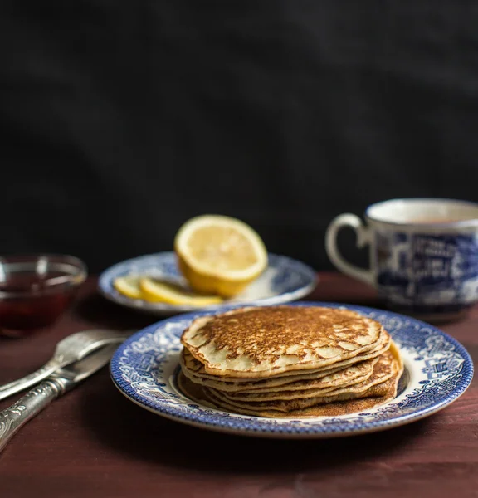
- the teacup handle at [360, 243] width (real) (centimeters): 3.7
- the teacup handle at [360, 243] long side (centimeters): 5.4
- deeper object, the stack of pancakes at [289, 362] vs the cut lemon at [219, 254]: cut lemon
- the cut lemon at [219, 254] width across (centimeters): 6.6
